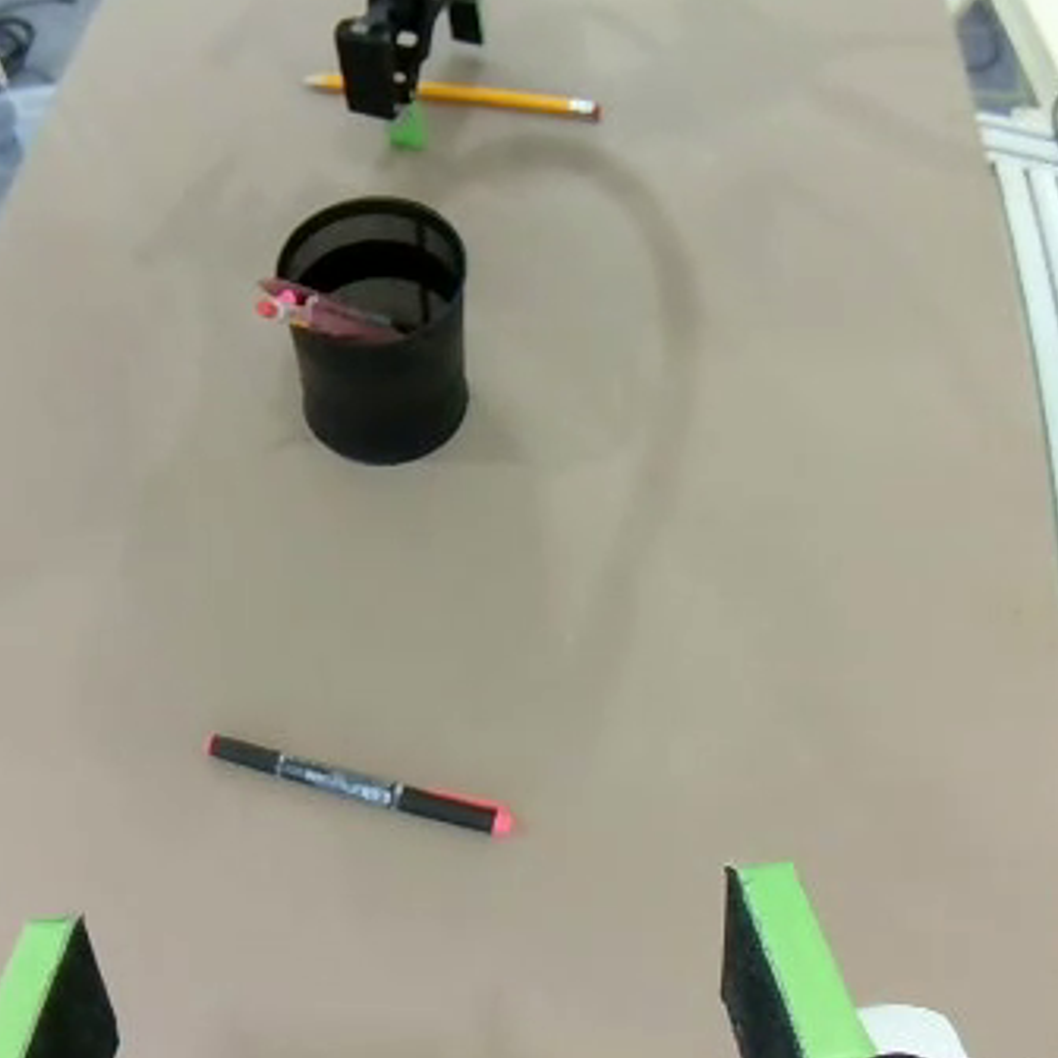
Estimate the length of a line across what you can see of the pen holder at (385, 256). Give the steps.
Physical size ≈ 12.3 cm
Opposite edges: (370, 199), (376, 460)
Size in the image = sqrt((376 - 370)^2 + (460 - 199)^2) = 261 px
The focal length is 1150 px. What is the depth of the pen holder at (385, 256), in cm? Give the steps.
Distance = focal length * physical size / size in the image = 1150 * 12.3 / 261 = 54.2 cm
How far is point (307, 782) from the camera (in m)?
0.486
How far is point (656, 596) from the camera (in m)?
0.516
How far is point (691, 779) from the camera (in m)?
0.481
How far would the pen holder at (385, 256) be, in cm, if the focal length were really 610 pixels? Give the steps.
Distance = focal length * physical size / size in the image = 610 * 12.3 / 261 = 28.7 cm
